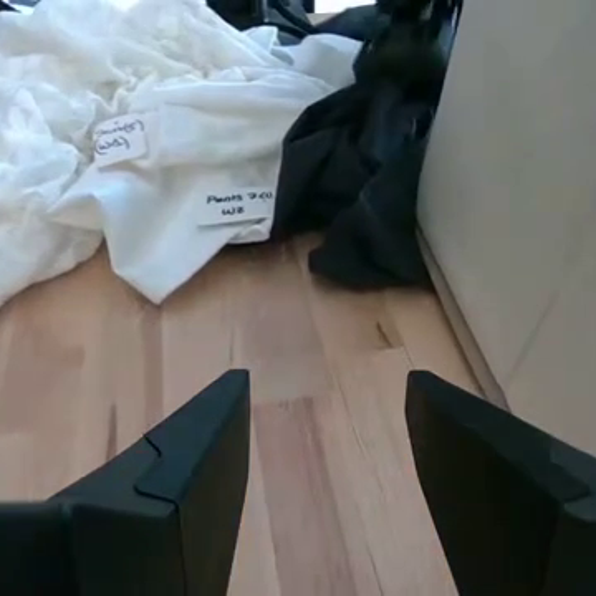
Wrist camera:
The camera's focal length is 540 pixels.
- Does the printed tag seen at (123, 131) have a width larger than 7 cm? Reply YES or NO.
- NO
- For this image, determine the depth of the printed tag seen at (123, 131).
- 357 mm
